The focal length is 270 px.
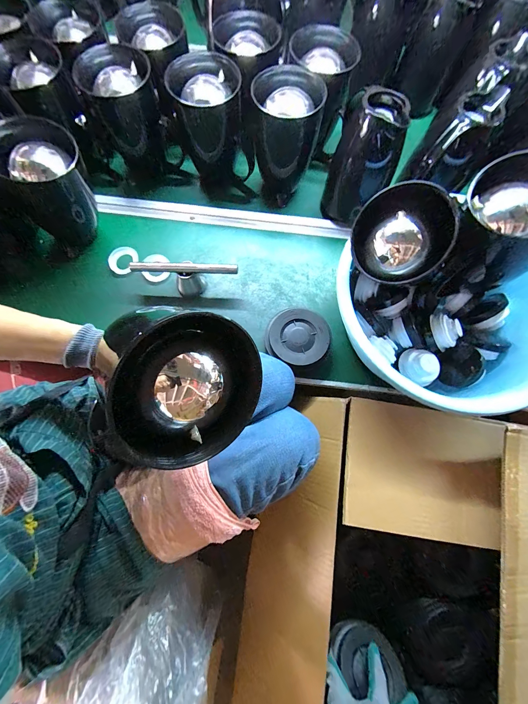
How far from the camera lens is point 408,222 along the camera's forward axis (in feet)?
1.259

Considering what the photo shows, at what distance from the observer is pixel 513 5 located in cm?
56.6

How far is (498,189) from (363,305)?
0.762 feet

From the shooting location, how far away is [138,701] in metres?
0.358

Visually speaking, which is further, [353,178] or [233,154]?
[233,154]

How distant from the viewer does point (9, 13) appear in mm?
521

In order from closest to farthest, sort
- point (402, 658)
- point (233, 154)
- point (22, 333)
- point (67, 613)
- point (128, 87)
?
point (22, 333), point (67, 613), point (402, 658), point (128, 87), point (233, 154)

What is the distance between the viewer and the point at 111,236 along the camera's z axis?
611 millimetres

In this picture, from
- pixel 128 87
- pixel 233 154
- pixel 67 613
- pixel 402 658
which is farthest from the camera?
pixel 233 154

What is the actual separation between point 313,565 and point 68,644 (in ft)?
1.157

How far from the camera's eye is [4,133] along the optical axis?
42.8 cm

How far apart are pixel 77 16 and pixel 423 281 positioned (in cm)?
84.5

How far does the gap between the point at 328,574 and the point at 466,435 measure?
322mm

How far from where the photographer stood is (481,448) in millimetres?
457

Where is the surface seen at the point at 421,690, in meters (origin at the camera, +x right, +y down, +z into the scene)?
(0.248, 0.534, 0.429)

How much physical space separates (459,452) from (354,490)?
0.190m

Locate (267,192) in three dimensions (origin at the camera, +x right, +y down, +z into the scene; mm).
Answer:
(8, -370, 633)

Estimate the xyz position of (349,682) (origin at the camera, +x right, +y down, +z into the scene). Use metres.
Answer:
(0.127, 0.493, 0.405)

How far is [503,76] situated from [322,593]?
93.5 cm

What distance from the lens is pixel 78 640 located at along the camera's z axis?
0.365m

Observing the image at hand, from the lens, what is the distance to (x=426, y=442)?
45.5 centimetres

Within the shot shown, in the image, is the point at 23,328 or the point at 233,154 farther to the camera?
the point at 233,154

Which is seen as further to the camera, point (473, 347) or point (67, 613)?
point (473, 347)
